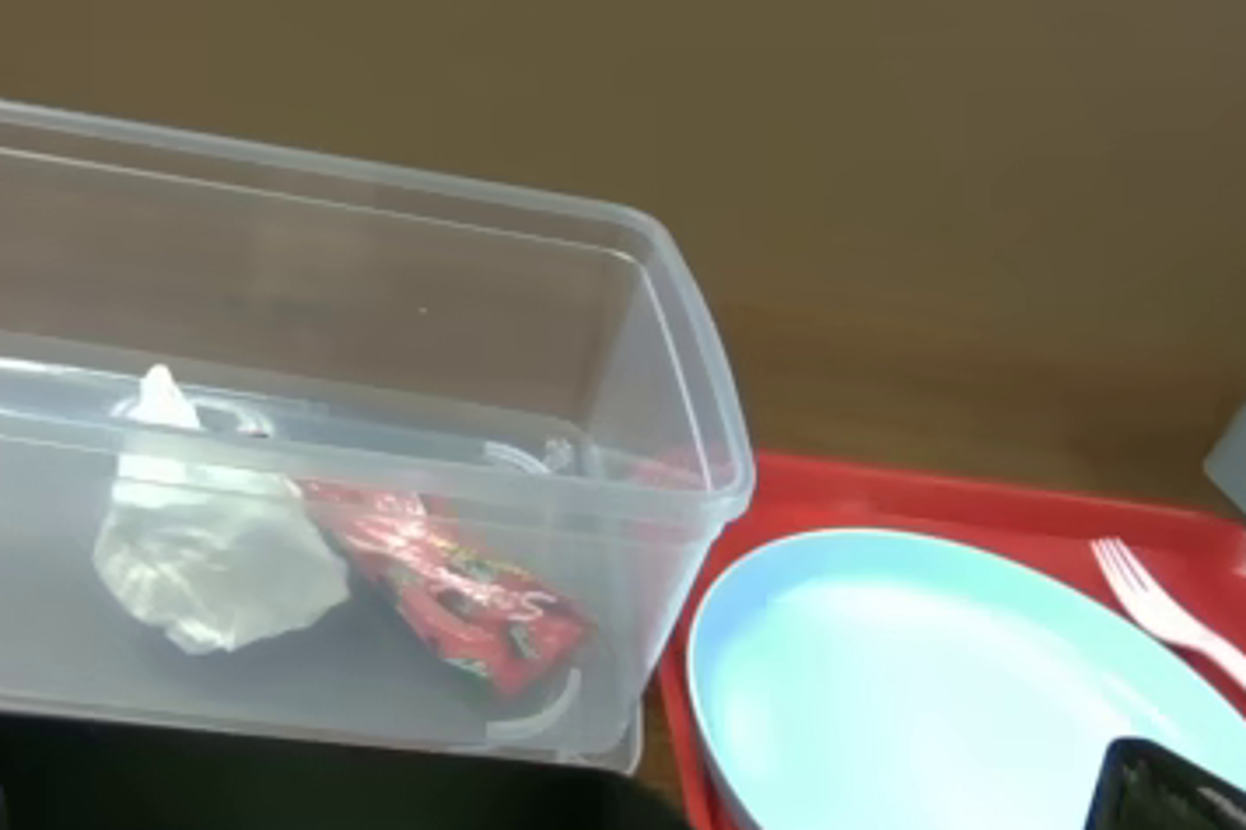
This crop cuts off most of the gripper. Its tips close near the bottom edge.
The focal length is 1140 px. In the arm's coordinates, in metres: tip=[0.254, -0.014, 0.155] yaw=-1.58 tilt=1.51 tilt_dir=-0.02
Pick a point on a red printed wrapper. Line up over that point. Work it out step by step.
Red printed wrapper: pixel (491, 618)
Going straight down, the gripper lands: below the image
Error right in the image: about 0.010 m
Error up in the image: about 0.149 m
Image right, in the arm's axes = (cos(yaw), sin(yaw)) = (cos(-1.58), sin(-1.58)) = (-0.009, -1.000)
Image up, in the arm's axes = (-sin(yaw), cos(yaw)) = (1.000, -0.009)
Move = error right * image right + error up * image up = 0.010 * (-0.009, -1.000) + 0.149 * (1.000, -0.009) = (0.149, -0.011) m
New position = tip + move = (0.254, -0.014) + (0.149, -0.011) = (0.403, -0.025) m
Distance to move = sqrt(0.149^2 + (-0.011)^2) = 0.149 m
Lined up before the move (within 0.02 m)? 0.149 >= 0.02, so no
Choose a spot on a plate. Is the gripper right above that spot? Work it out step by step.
Plate: pixel (918, 684)
Going straight down, the gripper lands: below the image
Error right in the image: about 0.158 m
Error up in the image: about 0.210 m
Image right, in the arm's axes = (cos(yaw), sin(yaw)) = (cos(-1.58), sin(-1.58)) = (-0.009, -1.000)
Image up, in the arm's axes = (-sin(yaw), cos(yaw)) = (1.000, -0.009)
Move = error right * image right + error up * image up = 0.158 * (-0.009, -1.000) + 0.210 * (1.000, -0.009) = (0.209, -0.160) m
New position = tip + move = (0.254, -0.014) + (0.209, -0.160) = (0.463, -0.174) m
Distance to move = sqrt(0.209^2 + (-0.160)^2) = 0.263 m
Lined up (within 0.02 m)? 0.263 >= 0.02, so no
